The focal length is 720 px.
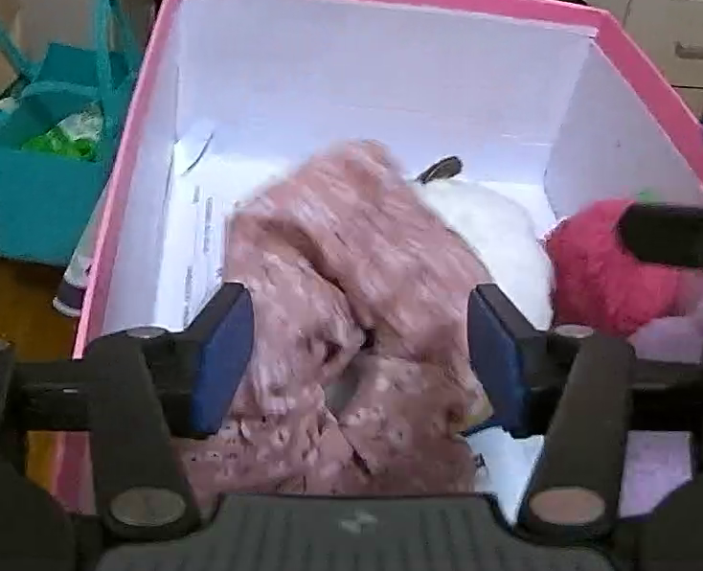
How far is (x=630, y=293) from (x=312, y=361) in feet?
0.410

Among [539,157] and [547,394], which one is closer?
[547,394]

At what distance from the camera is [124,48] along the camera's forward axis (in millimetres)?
950

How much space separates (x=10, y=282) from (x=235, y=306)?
1105 millimetres

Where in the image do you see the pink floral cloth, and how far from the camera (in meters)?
(345, 289), 0.184 meters

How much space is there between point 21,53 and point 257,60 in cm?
81.2

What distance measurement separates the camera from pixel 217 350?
0.393 feet

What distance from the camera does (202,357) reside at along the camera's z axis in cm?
11.3

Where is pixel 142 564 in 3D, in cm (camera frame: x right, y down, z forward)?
(-1.8, 2.5, 5.7)

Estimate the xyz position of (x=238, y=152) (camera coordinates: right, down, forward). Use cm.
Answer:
(-5.6, -6.5, 34.9)

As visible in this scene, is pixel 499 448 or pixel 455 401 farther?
pixel 499 448

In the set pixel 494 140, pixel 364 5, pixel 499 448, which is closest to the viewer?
pixel 499 448

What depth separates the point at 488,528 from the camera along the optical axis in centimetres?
6.3

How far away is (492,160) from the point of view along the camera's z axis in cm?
36.6

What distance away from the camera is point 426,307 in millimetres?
184

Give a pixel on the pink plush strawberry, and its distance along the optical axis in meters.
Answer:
(593, 270), 0.249 meters

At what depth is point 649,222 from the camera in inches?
7.31

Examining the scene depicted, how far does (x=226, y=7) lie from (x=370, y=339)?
0.590 ft

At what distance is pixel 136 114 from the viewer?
8.02 inches
